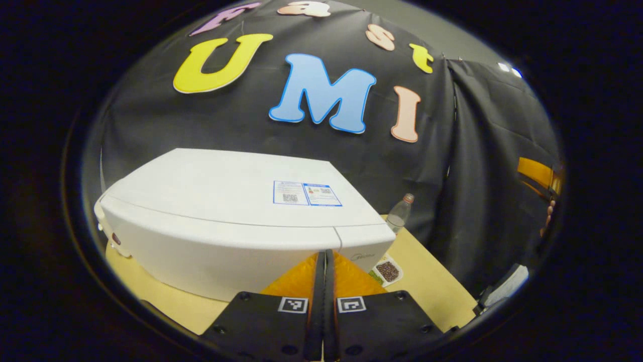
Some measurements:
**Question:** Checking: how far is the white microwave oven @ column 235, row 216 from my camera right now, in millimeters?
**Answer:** It's 150mm away.

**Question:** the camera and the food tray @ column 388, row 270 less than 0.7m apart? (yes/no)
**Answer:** Yes

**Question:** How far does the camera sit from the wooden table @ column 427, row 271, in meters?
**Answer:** Somewhere near 0.401m.

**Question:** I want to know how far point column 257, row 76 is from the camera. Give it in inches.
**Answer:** I'd estimate 15.1in.

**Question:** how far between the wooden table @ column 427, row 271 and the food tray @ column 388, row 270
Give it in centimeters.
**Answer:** Around 18.6cm, point to point.

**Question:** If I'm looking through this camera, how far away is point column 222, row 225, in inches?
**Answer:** I'd estimate 5.2in.

